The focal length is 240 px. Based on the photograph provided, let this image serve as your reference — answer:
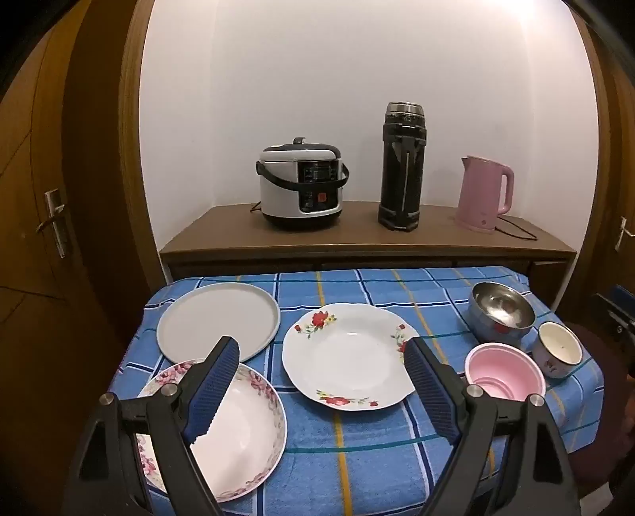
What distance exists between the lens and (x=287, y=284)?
1.491ft

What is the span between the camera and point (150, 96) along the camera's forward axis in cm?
33.0

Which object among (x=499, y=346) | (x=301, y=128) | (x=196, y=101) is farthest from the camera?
(x=301, y=128)

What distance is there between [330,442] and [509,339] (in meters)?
0.286

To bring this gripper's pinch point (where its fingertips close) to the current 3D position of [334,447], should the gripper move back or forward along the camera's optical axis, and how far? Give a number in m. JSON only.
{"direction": "forward", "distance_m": 0.067}

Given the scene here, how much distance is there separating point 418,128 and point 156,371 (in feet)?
2.260

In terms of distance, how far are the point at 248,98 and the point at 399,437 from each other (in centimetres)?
95.1

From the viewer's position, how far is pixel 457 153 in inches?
30.78

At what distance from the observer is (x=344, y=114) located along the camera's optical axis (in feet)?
2.330

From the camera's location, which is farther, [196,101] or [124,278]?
[196,101]

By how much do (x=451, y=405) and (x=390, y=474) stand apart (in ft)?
0.591

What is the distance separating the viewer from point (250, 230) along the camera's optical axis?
588 mm

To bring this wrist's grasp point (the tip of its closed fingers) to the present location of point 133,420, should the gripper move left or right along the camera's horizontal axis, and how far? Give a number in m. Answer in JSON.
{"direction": "left", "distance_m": 0.062}

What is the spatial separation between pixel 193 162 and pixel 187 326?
54.1cm

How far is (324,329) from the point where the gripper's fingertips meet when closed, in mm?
210

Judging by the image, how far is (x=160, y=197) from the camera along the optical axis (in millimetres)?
470

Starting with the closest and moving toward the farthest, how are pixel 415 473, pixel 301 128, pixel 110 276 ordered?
pixel 415 473, pixel 110 276, pixel 301 128

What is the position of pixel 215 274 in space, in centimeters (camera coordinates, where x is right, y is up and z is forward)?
(-23.9, -0.3, 52.3)

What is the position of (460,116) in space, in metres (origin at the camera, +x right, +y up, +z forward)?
(0.561, 0.626, 0.703)

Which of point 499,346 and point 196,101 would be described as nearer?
point 499,346

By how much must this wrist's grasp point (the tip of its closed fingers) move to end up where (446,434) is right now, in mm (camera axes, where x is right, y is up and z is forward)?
(43, -19, -70)

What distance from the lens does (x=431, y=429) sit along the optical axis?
0.670ft

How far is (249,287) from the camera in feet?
1.423

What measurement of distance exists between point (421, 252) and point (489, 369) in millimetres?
334

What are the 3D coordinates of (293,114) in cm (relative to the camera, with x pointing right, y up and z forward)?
(-8.8, 54.0, 70.1)

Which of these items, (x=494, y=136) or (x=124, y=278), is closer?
(x=124, y=278)

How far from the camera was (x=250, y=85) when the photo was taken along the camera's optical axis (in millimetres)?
632
